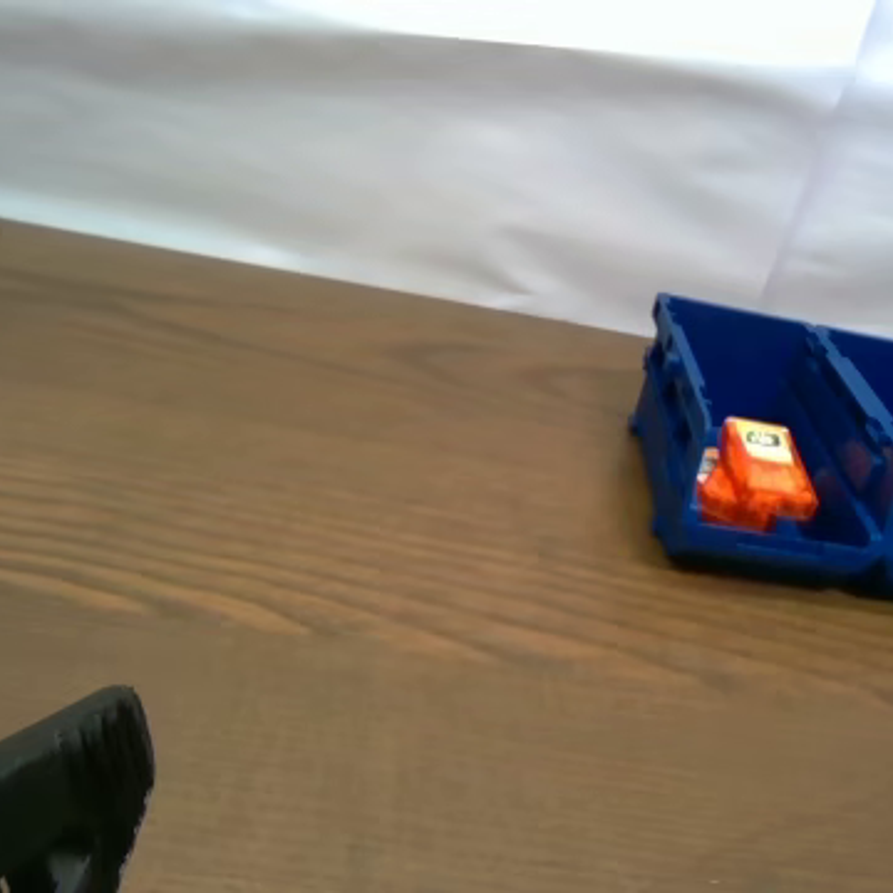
how far forward must the claw go to be level with the orange box near (762, 460)
A rough figure will do. -> Approx. 304 millimetres.
How far to the side of the end effector does the orange box near (762, 460) lie? A rough figure will do. -> Right by 105 millimetres.
